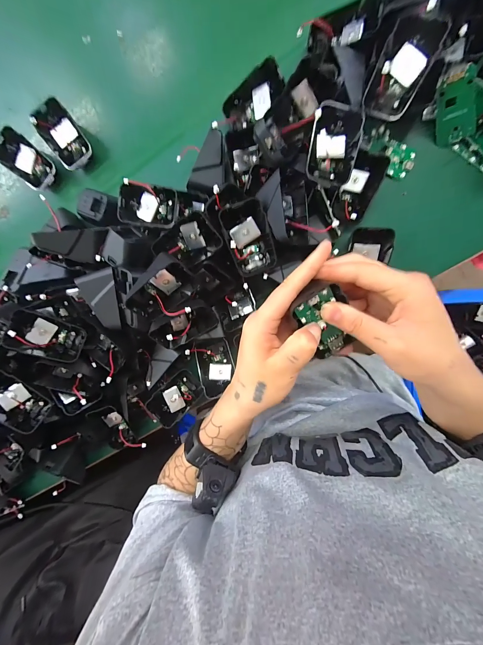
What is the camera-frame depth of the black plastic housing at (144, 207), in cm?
31.2
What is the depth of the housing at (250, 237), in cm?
27.8
